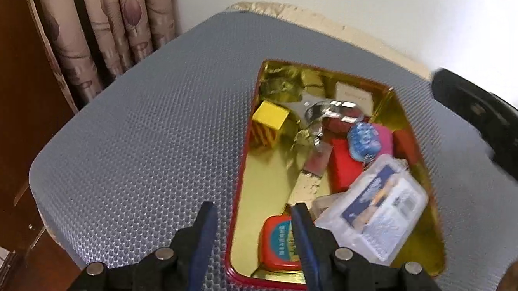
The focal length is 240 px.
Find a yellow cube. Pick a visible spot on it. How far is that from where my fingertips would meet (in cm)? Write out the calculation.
Where the fingertips would meet: at (253, 206), depth ≈ 13.1 cm
Yellow cube: at (269, 117), depth ≈ 23.5 cm
Forward = object depth - fingertip depth = 23.5 - 13.1 = 10.4 cm
Right of the fingertips ≈ 1.6 cm
Down from the fingertips ≈ -6.1 cm
Distance = √(forward² + right² + down²) = √(10.4² + 1.6² + (-6.1)²) = 12.2 cm
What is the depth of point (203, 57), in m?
0.36
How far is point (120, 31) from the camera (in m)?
0.54
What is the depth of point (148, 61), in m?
0.34
